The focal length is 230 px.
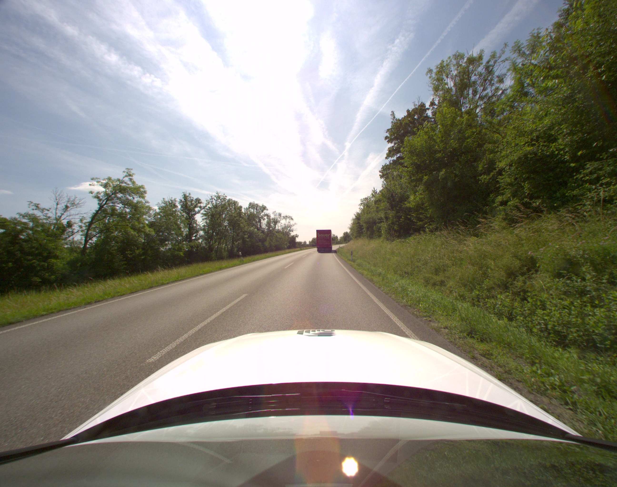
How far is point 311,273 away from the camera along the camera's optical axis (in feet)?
39.0

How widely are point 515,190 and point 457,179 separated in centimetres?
309

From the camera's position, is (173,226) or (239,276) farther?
(173,226)

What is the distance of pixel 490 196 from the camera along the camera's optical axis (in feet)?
29.8

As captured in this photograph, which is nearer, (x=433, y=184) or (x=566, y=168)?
(x=566, y=168)

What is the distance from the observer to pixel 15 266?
65.6 feet

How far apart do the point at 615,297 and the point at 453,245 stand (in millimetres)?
5920

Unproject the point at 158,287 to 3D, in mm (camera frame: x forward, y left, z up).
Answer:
(9070, 6049, -1752)

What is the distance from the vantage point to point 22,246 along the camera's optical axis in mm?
19847

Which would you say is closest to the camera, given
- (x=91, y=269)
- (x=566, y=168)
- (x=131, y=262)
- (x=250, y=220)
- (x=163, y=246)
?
(x=566, y=168)

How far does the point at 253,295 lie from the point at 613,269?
7.41 meters

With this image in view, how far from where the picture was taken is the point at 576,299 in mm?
3763

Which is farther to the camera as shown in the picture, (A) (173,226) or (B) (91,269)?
(A) (173,226)

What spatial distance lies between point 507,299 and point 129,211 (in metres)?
29.2

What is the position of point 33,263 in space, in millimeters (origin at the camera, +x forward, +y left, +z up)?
(17876, 21640, -1629)

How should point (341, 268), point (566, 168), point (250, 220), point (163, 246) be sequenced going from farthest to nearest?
point (250, 220) > point (163, 246) > point (341, 268) > point (566, 168)

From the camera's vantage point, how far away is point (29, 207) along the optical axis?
1122 inches

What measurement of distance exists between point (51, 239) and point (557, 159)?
110 feet

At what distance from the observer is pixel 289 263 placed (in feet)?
59.5

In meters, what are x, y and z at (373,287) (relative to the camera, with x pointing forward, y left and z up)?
(7.94, -2.08, -1.55)

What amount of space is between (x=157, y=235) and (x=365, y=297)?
110 ft

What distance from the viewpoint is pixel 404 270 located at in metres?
10.6

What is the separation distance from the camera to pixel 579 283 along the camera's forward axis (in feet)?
12.6
